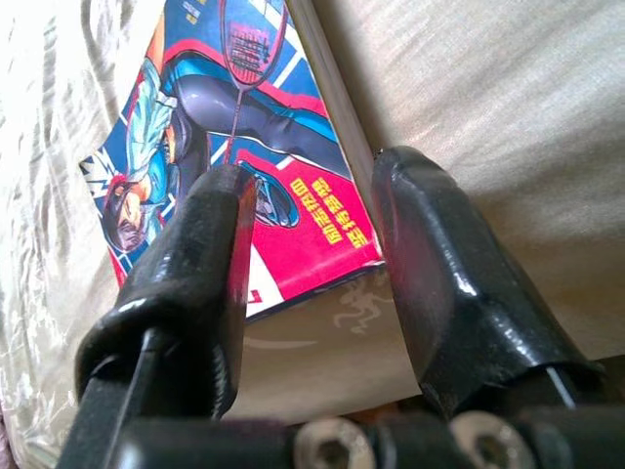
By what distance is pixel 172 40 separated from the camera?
0.616ft

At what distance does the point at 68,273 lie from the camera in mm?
353

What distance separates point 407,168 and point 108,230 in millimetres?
228

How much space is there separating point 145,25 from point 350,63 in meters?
0.140

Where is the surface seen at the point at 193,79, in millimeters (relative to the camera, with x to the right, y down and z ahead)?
(-53, -71, 180)

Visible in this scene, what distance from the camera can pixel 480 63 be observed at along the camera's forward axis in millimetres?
111

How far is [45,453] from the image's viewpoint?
0.523 m

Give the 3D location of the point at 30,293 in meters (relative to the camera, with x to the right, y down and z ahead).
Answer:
(-0.342, 0.077, 0.479)

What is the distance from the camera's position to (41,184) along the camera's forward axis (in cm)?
38.9

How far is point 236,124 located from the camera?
0.161 meters

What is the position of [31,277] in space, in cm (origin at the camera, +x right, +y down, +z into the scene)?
(-33.1, 5.5, 46.5)

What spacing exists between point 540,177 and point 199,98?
0.143 m

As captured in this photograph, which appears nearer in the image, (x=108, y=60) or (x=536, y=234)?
(x=536, y=234)

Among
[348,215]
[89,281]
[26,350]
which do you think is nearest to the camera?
[348,215]

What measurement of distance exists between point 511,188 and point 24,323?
2.014 ft

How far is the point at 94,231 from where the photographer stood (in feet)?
0.961

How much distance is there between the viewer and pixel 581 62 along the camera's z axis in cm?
9.5

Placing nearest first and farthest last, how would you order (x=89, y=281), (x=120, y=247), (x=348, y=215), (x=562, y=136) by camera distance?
(x=562, y=136) → (x=348, y=215) → (x=120, y=247) → (x=89, y=281)

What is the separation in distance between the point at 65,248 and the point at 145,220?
6.97 inches

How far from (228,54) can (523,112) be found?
4.47 inches

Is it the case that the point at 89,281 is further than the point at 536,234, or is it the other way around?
the point at 89,281

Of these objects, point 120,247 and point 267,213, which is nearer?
point 267,213

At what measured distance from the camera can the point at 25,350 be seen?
0.529 meters
